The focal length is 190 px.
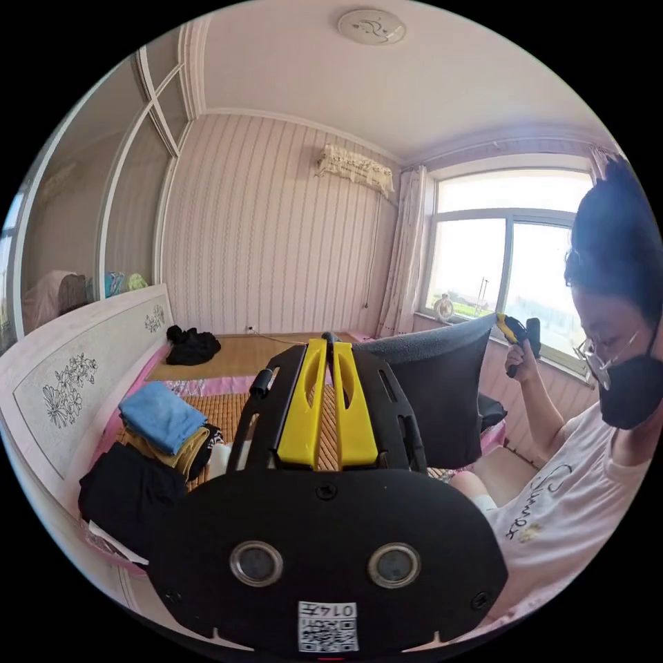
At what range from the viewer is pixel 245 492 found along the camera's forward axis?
43mm

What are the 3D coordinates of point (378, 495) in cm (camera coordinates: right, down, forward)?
(1.3, 4.5, 4.4)

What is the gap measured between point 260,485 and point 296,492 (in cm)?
1.1

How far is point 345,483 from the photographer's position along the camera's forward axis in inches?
1.88

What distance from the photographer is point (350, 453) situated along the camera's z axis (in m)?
0.061

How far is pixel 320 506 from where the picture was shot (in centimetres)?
4.2

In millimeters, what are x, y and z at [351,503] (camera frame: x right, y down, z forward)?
(5, 46, 42)

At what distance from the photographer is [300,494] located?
4.4 centimetres

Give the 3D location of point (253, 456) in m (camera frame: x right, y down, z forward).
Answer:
(-0.028, 0.042, 0.057)

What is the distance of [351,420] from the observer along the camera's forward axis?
7.1 centimetres

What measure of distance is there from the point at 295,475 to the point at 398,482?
0.103ft

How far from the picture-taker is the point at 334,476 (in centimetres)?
5.0

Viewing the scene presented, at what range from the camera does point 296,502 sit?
0.139ft

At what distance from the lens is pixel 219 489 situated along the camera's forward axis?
4.2 cm

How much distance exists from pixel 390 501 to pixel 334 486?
0.017 meters
